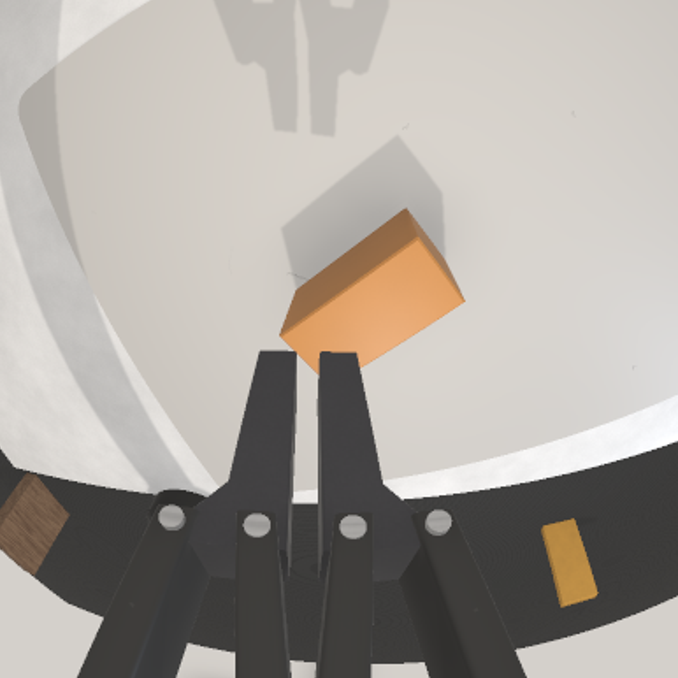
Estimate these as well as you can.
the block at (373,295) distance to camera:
5.9 inches.
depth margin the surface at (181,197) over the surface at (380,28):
1.8 inches.
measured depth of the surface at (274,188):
6.8 inches.
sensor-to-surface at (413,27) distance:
5.1 inches.
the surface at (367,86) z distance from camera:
5.7 inches.
